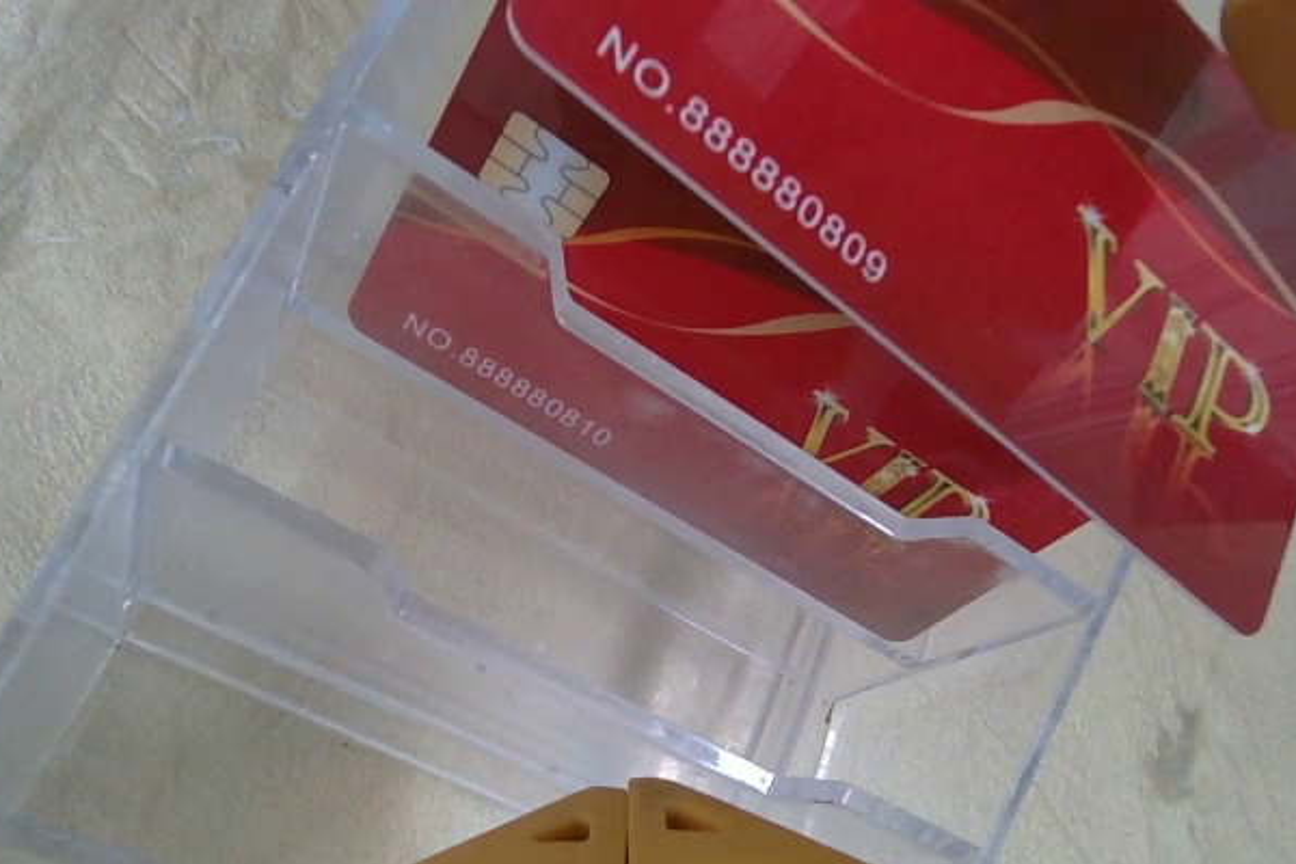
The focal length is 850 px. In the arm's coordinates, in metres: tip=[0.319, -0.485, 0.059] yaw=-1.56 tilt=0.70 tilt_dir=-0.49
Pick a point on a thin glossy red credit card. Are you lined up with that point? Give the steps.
Thin glossy red credit card: pixel (1048, 195)
Going straight down, the gripper lands at: (525, 768)
Error right in the picture: about 0.029 m
Error up in the picture: about 0.063 m
Picture right, in the arm's axes = (cos(yaw), sin(yaw)) = (cos(-1.56), sin(-1.56)) = (0.011, -1.000)
Picture up, in the arm's axes = (-sin(yaw), cos(yaw)) = (1.000, 0.011)
Move = error right * picture right + error up * picture up = 0.029 * (0.011, -1.000) + 0.063 * (1.000, 0.011) = (0.063, -0.028) m
Goal = tip + move = (0.319, -0.485) + (0.063, -0.028) = (0.382, -0.513) m
Distance to move = sqrt(0.063^2 + (-0.028)^2) = 0.069 m
Lined up (within 0.02 m)? 0.069 >= 0.02, so no
